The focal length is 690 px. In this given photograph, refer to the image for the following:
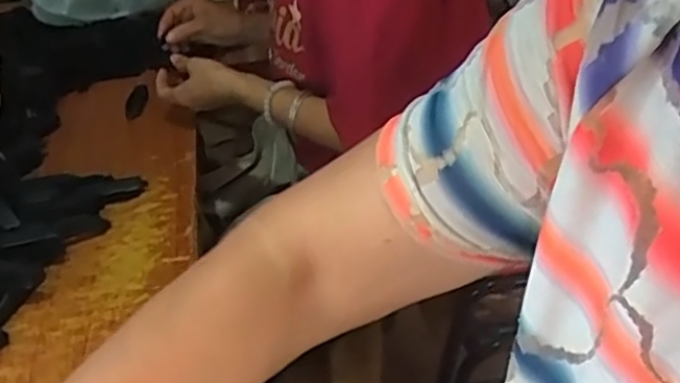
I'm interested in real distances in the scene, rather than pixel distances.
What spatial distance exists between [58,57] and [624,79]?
1046 millimetres

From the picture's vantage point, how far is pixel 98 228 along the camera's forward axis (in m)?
0.683

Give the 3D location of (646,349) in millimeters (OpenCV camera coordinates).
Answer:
(107, 55, 244)

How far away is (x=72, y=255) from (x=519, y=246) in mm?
486

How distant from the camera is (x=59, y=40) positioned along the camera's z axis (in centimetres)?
115.2

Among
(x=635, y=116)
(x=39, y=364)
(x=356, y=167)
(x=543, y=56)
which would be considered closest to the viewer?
(x=635, y=116)

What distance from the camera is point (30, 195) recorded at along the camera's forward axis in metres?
0.687

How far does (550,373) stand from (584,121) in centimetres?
10.5

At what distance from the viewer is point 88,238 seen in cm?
67.3

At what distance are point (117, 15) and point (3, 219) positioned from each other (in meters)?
0.565

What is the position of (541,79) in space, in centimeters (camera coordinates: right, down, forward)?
(7.7, -4.2, 26.5)

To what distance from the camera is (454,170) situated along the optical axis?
11.49 inches

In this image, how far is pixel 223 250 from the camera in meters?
0.366

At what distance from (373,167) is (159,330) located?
13.2 centimetres

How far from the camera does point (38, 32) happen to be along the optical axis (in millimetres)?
1145

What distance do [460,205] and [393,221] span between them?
33 millimetres

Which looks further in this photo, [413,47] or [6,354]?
[413,47]

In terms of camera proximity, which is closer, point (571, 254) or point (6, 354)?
point (571, 254)

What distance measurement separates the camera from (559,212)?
0.257 m

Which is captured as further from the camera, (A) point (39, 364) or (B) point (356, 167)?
(A) point (39, 364)

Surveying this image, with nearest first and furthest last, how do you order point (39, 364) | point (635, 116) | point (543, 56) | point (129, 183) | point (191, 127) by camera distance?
point (635, 116) < point (543, 56) < point (39, 364) < point (129, 183) < point (191, 127)

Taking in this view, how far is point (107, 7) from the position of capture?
1097mm

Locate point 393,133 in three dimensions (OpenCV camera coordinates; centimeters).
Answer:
(2.5, -2.7, 32.2)
